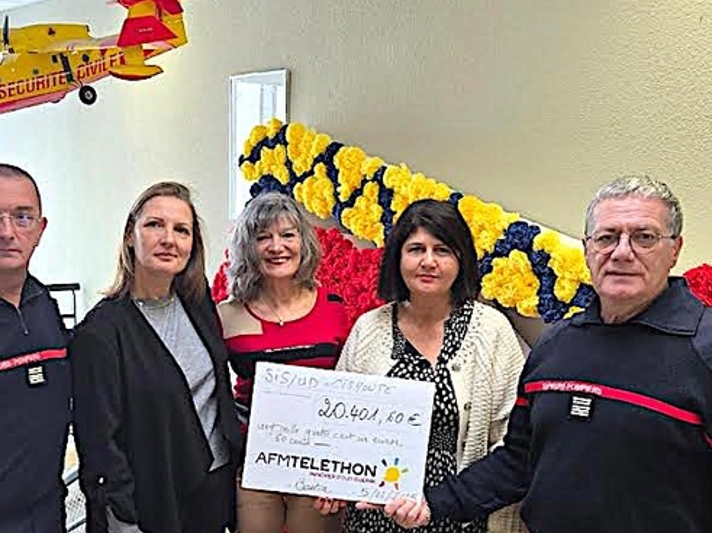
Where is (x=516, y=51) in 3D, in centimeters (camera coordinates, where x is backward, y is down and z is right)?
(-237, -68, 50)

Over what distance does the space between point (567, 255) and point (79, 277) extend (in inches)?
139

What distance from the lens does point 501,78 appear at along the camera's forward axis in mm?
2419

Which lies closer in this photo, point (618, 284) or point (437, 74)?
point (618, 284)

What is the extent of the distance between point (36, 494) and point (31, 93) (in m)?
1.72

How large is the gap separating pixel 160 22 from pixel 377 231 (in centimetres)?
103

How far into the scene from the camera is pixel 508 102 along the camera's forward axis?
2.41 metres

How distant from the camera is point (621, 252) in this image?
1303mm

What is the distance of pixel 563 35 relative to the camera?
2.26m

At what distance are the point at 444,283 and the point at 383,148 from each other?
3.98 ft

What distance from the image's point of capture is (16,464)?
4.96 feet

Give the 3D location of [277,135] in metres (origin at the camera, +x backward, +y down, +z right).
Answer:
(-3.11, -0.55, -0.33)

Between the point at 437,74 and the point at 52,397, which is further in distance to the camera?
the point at 437,74

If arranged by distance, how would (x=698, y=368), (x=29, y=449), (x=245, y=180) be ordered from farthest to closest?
(x=245, y=180) → (x=29, y=449) → (x=698, y=368)

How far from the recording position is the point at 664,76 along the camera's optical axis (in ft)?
6.77

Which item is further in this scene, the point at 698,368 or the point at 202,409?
the point at 202,409

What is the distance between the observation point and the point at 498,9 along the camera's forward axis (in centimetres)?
241

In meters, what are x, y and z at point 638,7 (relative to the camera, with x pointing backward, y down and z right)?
(-2.10, -0.71, 0.78)

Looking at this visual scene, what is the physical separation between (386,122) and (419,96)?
0.18 meters

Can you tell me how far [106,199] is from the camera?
4.36 m

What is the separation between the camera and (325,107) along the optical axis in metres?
3.01

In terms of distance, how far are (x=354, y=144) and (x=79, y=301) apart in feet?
8.59

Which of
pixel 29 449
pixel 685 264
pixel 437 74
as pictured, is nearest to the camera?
pixel 29 449
